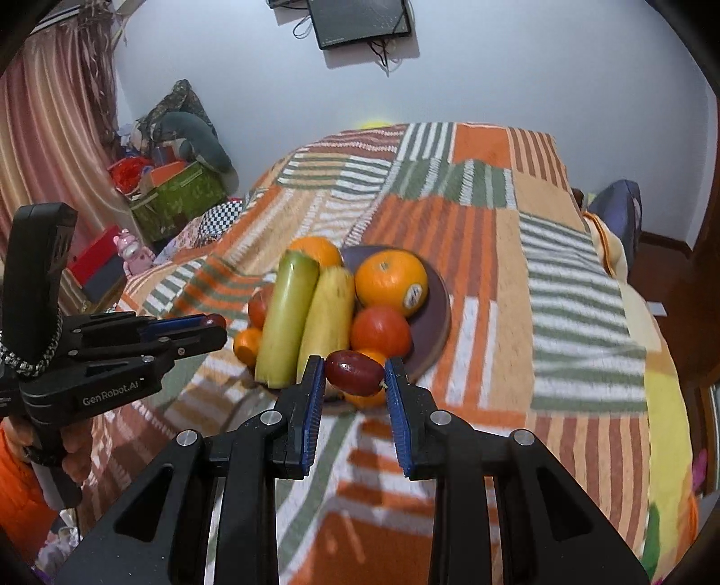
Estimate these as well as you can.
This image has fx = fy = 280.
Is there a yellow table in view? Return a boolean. false
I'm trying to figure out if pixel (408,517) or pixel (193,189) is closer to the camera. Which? pixel (408,517)
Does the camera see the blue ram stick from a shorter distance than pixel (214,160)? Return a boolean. I can't answer that: there isn't a blue ram stick in the photo.
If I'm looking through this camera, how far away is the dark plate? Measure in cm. roughly 22.5 centimeters
